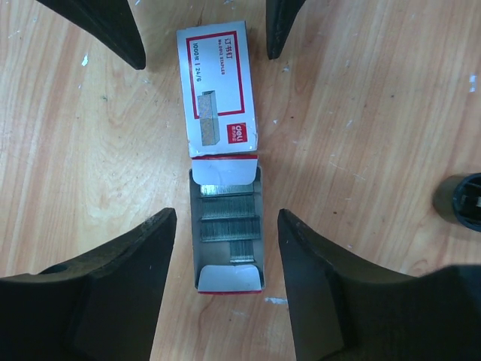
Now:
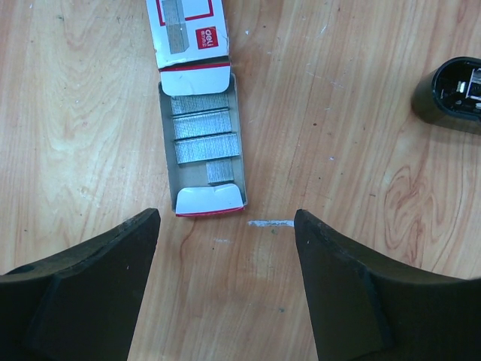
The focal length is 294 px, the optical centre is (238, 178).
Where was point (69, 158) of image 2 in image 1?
[103, 225]
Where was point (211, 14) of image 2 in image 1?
[242, 111]
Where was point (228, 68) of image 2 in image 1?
[255, 160]
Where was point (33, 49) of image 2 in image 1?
[78, 124]
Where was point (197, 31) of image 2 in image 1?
[228, 126]
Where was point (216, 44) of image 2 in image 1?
[246, 140]
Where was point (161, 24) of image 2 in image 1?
[196, 117]
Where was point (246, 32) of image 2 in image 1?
[274, 122]
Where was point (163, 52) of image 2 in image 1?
[195, 143]
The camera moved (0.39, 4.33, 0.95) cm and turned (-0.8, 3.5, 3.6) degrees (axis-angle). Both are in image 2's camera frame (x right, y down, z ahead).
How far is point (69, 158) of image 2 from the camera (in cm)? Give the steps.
In image 1: (103, 225)
Lens distortion: small
Corrected for the turn = (103, 225) rotated by (0.8, -3.5, -3.6) degrees = (84, 231)
Parallax in y = 231 − 158 = 73 px
Pixels from centre = 231 − 178 = 53 px
Depth = (focal length × move down − pixels from centre × move ahead) / parallax = (294 × 4.33 − 53 × 0.95) / 73 = (1273.02 − 50.35) / 73 = 1222.67 / 73 = 16.7 cm
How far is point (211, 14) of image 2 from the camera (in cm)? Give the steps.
In image 1: (242, 111)
Lens distortion: small
Corrected for the turn = (242, 111) rotated by (0.8, -3.5, -3.6) degrees = (220, 107)
Parallax in y = 107 − 14 = 93 px
Pixels from centre = 107 − 178 = -71 px
Depth = (focal length × move down − pixels from centre × move ahead) / parallax = (294 × 4.33 − (-71) × 0.95) / 93 = (1273.02 − (-67.45)) / 93 = 1340.47 / 93 = 14.4 cm
